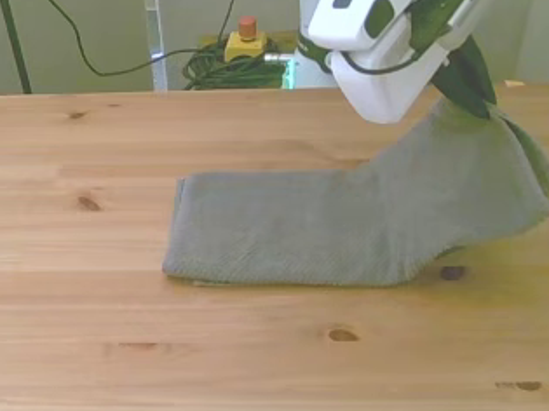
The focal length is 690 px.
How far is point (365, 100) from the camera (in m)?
0.57
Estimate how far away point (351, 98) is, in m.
0.59
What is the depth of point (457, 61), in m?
0.62
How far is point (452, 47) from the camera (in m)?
0.62
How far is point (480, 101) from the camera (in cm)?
64.4
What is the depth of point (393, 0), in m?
0.54
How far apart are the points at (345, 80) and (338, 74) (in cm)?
0.9
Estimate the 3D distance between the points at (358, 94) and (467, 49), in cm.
12.8
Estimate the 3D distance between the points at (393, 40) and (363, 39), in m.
0.05
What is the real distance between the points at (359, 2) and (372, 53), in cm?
4.1
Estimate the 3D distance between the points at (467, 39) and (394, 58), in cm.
9.3
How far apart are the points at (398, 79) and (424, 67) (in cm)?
3.1
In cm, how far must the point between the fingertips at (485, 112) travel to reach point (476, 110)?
2.3
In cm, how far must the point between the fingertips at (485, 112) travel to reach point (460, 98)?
4.2
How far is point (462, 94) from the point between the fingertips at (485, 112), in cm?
5.1
